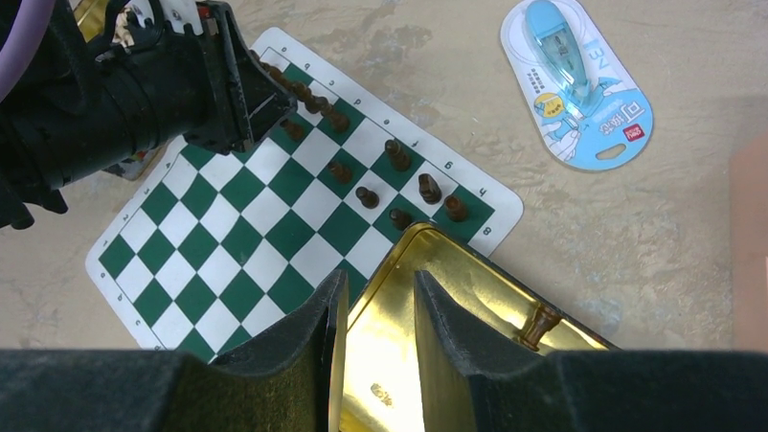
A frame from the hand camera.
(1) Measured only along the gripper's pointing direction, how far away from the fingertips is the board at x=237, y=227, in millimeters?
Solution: 177 mm ahead.
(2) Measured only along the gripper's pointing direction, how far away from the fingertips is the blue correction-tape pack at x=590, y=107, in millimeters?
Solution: 202 mm ahead.
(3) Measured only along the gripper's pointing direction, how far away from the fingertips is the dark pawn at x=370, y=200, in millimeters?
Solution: 167 mm ahead.
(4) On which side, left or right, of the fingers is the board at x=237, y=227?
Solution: My answer: left.
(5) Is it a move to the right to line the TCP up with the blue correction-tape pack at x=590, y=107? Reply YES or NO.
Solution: YES
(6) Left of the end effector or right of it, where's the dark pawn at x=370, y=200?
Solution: The dark pawn at x=370, y=200? left.
